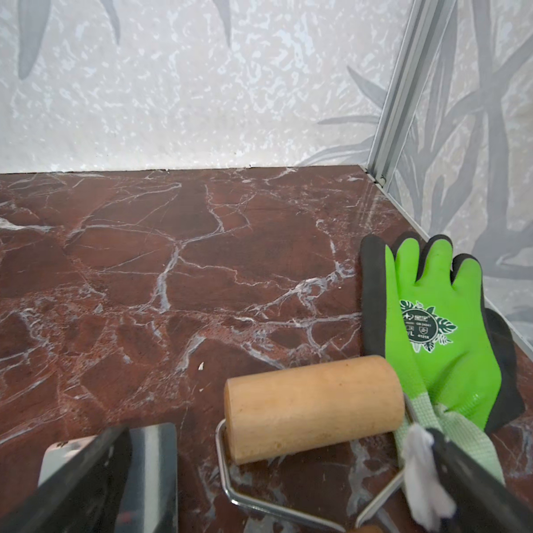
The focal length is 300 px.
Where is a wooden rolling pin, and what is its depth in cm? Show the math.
Pixel: (295, 409)
Edges: (226, 423), (401, 388)
Size in the image = √((401 - 226)² + (423 - 388)²) = 178 px
Real size ≈ 9.5 cm
Distance from the camera = focal length · real size / size in the image = 300 · 9.5 / 178 = 16.0 cm
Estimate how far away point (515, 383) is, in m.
0.212
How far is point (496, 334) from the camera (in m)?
0.225
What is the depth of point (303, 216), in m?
0.342
